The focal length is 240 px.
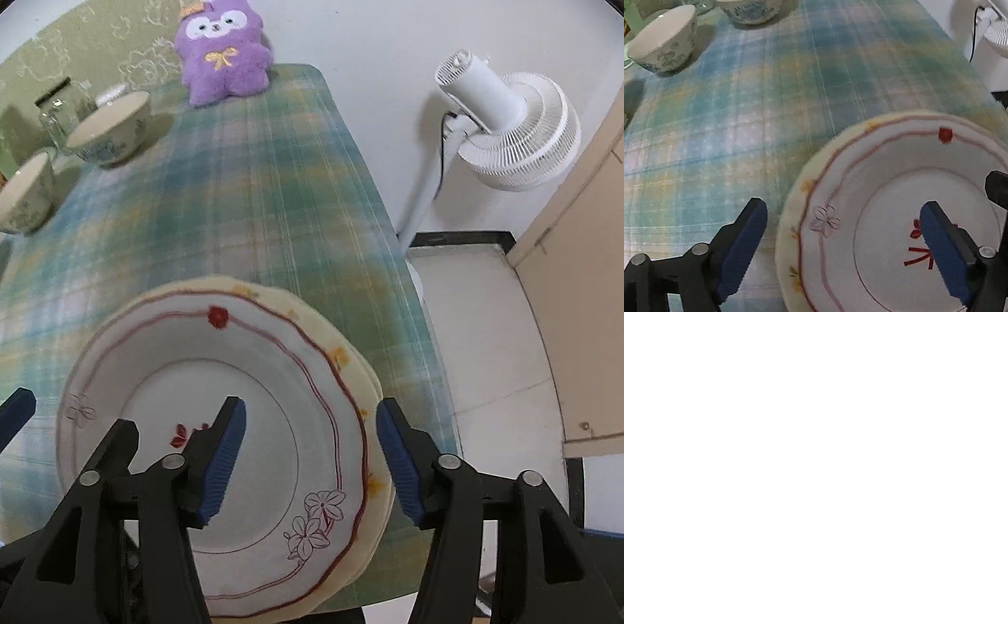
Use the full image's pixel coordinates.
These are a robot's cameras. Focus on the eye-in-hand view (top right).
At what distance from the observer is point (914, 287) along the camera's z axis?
132mm

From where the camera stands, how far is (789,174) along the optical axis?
0.208m

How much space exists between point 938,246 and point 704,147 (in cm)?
22.8

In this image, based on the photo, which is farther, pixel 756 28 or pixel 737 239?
pixel 756 28

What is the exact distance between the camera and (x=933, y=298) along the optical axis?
126 mm

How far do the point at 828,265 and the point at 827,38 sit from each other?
27.7 centimetres

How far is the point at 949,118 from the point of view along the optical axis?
6.22 inches

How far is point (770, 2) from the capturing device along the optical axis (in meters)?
0.272

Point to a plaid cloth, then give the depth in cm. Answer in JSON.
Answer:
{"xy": [763, 70], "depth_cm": 27.5}

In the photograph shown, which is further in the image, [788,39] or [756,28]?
[756,28]

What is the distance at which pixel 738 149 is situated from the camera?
22.5 centimetres

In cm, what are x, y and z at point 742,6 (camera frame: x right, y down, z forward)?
(-10.6, -19.7, 26.2)

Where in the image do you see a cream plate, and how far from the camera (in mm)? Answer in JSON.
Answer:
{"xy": [790, 208], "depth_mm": 152}

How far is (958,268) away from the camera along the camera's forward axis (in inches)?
2.65

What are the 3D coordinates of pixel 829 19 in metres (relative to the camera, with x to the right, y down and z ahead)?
(0.017, -0.206, 0.316)

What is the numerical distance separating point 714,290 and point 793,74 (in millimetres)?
245

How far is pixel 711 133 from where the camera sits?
9.40 inches

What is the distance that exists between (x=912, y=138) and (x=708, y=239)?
18.8 cm

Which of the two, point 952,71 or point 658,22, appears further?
point 658,22
